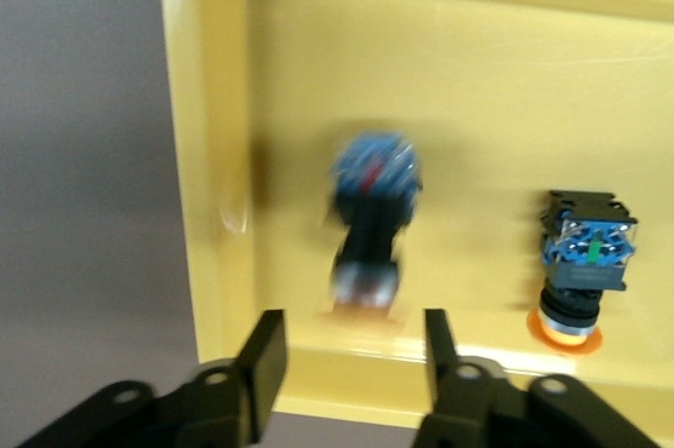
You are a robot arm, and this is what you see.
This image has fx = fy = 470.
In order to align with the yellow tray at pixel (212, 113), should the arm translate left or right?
Left.
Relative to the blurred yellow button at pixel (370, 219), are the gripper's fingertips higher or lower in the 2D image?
Lower.
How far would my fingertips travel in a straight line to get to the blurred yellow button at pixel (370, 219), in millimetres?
Approx. 57 millimetres.
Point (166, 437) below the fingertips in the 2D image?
Yes.
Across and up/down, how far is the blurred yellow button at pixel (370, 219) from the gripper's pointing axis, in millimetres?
5 millimetres to the right, 28 millimetres up.
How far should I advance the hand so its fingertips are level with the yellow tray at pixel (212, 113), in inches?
Approx. 2.2 inches.
